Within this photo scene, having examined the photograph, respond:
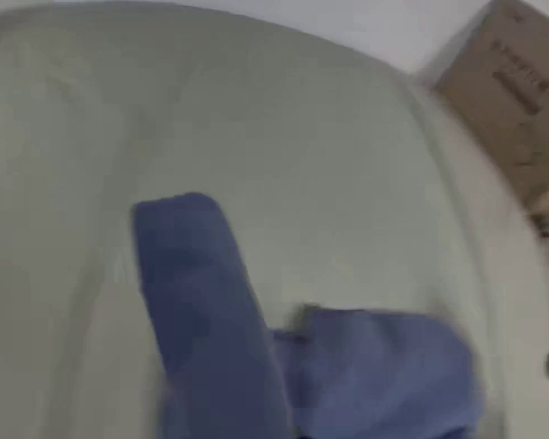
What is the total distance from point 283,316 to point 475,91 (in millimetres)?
1058

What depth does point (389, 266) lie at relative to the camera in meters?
0.36

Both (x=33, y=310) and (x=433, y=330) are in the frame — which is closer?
(x=33, y=310)

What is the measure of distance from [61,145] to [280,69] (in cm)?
45.9

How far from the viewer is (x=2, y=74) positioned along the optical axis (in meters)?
0.34

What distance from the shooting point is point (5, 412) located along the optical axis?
0.418ft

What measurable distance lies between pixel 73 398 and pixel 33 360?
0.131 feet

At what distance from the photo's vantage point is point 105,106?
354 millimetres

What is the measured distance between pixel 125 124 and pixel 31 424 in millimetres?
322

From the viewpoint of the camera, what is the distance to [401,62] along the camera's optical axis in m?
0.98

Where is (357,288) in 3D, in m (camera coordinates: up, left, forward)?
(-0.069, -0.087, 0.319)

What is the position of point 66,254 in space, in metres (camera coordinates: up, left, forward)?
(-0.022, 0.166, 0.218)

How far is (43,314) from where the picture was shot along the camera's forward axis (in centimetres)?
18.2

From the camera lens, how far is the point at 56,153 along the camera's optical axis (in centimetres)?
27.9

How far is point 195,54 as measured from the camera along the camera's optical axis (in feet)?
1.76

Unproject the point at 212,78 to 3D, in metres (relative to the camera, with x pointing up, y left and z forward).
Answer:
(0.232, 0.095, 0.486)

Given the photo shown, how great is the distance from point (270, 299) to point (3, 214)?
0.26m

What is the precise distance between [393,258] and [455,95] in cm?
92.4

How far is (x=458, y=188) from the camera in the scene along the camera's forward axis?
0.61 metres

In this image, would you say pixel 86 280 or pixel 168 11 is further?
pixel 168 11

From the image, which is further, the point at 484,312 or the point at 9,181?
the point at 484,312

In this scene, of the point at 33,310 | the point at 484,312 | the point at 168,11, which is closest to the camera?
the point at 33,310

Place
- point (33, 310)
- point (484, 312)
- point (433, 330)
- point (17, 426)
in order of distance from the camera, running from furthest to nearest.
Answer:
point (484, 312)
point (433, 330)
point (33, 310)
point (17, 426)
